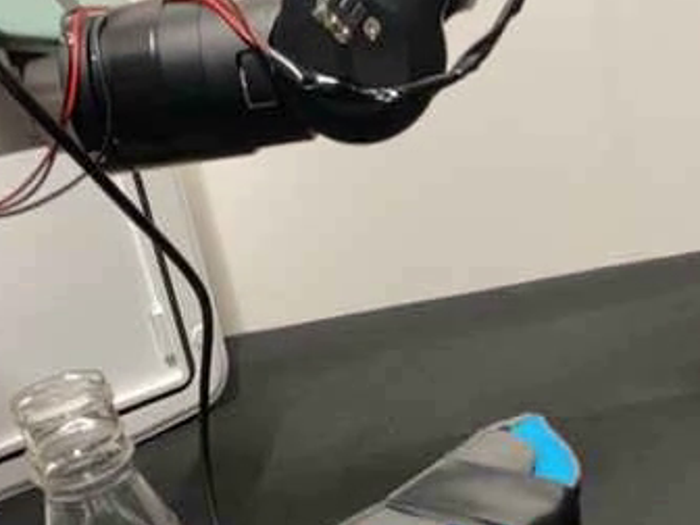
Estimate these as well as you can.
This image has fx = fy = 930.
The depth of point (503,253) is 30.5in.
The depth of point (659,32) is 28.8in.
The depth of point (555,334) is 26.0in.
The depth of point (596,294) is 28.3in.
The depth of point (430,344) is 27.3in.
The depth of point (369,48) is 12.1in.
